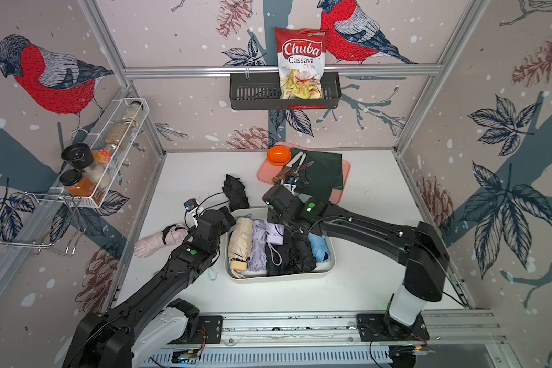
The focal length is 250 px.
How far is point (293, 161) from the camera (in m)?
1.164
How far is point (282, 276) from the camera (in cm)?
77.3
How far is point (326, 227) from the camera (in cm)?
54.6
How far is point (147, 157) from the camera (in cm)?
117.4
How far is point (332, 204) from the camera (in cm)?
57.6
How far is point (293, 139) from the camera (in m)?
1.243
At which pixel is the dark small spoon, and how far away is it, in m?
(305, 182), 1.080 m
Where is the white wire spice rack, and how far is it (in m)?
(111, 144), 0.762 m
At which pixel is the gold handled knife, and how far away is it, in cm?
(285, 169), 115.6 cm
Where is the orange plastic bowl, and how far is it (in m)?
(277, 155), 1.143 m
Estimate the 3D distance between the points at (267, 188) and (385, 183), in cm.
52.4
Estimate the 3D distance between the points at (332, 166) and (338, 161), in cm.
4.0
